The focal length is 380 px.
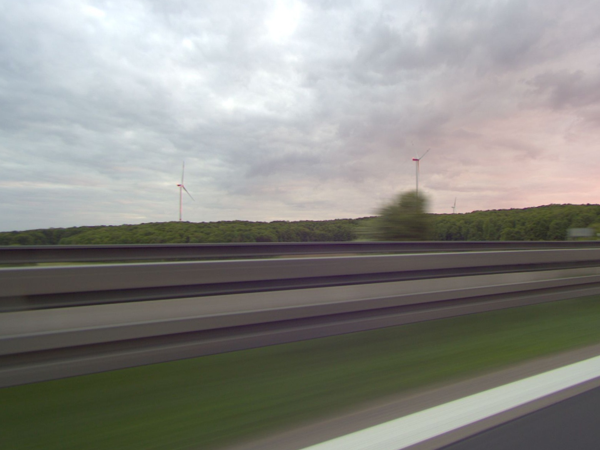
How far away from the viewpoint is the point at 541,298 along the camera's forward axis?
201 inches

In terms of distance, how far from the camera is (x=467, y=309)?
14.7 feet

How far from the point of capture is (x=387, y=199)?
89.5 feet

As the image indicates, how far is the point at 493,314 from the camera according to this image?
528cm

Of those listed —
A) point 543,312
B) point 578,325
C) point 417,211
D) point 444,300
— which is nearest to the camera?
point 444,300

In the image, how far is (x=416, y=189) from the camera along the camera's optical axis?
28.6m

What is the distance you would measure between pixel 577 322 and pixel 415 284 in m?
4.89

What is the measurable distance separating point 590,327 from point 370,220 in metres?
22.8

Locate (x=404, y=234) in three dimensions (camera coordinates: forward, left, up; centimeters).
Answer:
(2597, -735, -64)

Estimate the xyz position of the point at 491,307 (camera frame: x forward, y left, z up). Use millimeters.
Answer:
(4639, -2450, -1007)

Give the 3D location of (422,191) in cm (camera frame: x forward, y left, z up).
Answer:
(2845, -944, 245)

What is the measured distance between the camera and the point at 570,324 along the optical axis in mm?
5224

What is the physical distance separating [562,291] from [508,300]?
1.27m

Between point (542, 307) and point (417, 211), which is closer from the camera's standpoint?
point (542, 307)

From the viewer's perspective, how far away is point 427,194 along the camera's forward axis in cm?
2838

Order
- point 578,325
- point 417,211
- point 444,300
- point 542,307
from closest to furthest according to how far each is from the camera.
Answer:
point 444,300
point 578,325
point 542,307
point 417,211

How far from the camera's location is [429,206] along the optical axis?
93.2 ft

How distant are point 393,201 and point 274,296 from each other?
75.9 ft

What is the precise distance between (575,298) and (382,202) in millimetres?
20921

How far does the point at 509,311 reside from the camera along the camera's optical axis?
5.60m

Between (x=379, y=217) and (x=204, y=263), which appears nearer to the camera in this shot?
(x=204, y=263)

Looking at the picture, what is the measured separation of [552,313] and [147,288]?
5.80 meters

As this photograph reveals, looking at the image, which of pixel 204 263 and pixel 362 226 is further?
pixel 362 226
